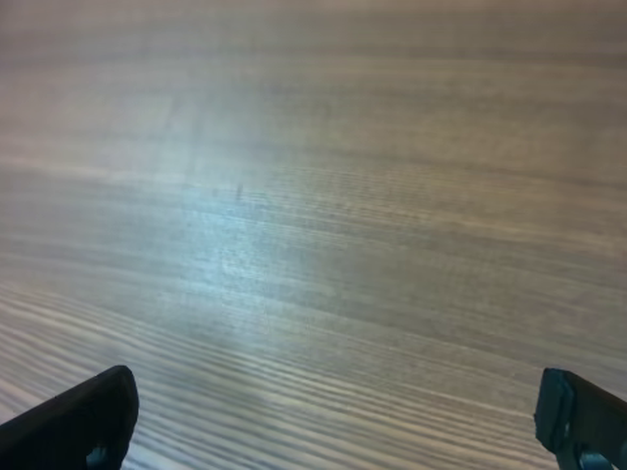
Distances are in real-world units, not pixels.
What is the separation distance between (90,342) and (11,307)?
0.351ft

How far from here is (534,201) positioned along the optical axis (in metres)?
0.305

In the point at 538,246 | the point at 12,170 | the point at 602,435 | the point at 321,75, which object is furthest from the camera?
the point at 12,170

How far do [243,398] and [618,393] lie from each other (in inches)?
10.39

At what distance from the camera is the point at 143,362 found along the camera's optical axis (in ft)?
1.222

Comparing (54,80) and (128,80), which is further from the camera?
(54,80)

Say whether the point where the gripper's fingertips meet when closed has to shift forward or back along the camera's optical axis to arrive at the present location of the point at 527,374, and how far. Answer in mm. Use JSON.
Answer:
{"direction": "forward", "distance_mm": 183}

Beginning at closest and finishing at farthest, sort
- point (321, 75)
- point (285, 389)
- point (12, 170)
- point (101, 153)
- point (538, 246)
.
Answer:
point (538, 246) < point (285, 389) < point (321, 75) < point (101, 153) < point (12, 170)

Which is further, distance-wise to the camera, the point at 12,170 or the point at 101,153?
the point at 12,170

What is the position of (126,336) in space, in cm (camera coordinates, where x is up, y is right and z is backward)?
(-8.9, -16.4, -38.4)

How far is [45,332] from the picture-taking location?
0.414 meters

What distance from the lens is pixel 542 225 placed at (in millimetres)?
299

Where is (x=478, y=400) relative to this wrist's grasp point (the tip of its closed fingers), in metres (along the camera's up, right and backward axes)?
(-0.079, 0.107, -0.188)

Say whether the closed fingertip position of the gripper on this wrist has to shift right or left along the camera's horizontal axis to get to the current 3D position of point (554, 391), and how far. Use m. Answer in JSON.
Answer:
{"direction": "right", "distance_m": 0.045}

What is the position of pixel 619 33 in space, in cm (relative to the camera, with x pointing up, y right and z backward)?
(16.1, 24.4, -31.7)

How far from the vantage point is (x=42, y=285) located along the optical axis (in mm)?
429

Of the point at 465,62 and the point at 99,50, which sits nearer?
the point at 465,62

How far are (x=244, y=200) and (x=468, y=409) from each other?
9.64 inches

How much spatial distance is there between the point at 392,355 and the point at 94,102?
16.25 inches

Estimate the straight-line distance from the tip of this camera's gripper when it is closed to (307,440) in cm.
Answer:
24.7

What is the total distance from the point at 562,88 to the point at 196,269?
13.31 inches

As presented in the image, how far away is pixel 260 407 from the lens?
12.98 inches

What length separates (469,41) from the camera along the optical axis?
35.6 centimetres

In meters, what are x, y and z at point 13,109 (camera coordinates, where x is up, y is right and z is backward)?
(0.147, -0.348, -0.516)

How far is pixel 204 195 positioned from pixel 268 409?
0.195m

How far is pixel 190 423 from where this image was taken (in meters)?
0.345

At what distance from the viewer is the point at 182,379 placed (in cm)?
35.7
